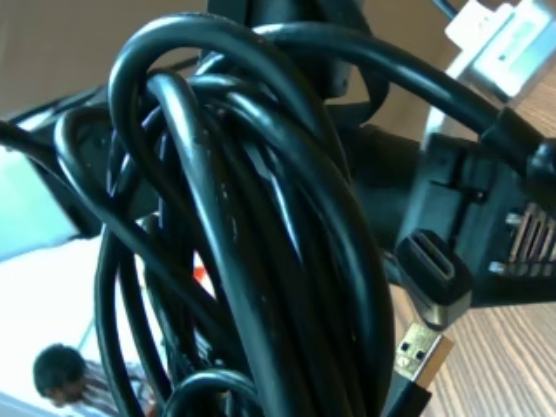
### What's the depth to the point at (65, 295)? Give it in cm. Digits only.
253.3

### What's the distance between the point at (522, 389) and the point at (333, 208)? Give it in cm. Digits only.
34.9

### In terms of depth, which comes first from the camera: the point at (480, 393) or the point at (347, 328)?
point at (347, 328)

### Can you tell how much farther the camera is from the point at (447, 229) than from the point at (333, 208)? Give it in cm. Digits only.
13.5

